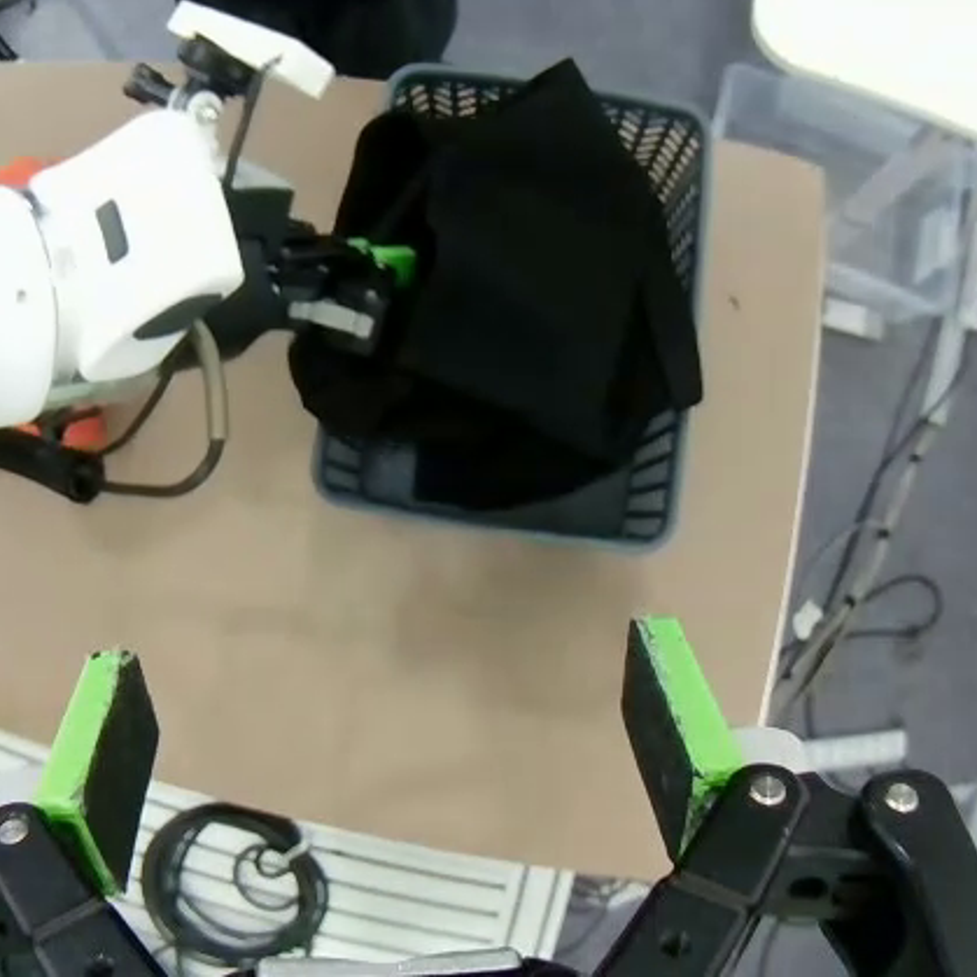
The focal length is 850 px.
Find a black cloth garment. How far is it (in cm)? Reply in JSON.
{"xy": [535, 346], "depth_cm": 45.3}
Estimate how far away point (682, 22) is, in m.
1.632
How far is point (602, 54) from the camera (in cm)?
162.8
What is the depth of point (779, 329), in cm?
62.5
